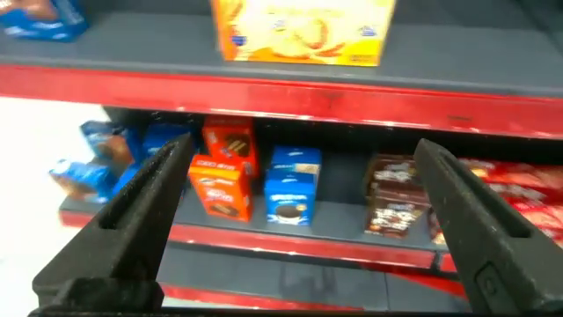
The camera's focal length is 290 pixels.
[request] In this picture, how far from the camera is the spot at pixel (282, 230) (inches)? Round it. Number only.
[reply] 26
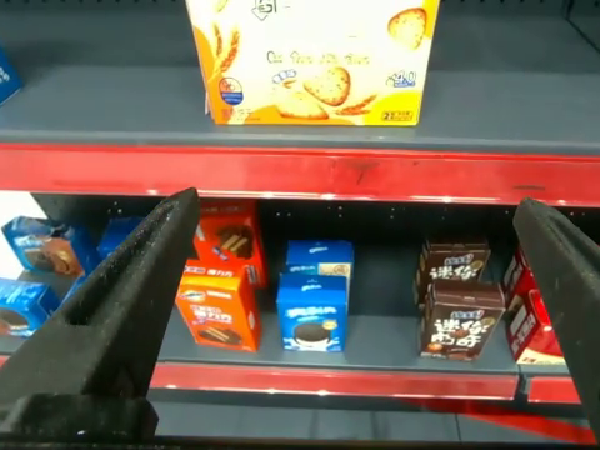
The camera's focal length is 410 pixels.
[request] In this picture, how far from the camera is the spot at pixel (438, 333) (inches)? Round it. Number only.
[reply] 23
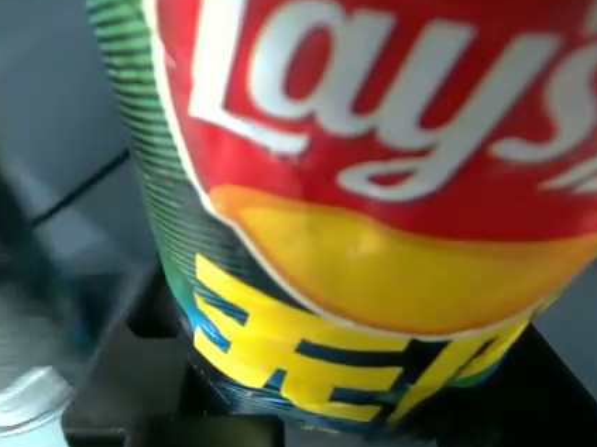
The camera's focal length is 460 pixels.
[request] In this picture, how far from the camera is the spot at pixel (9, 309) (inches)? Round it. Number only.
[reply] 5
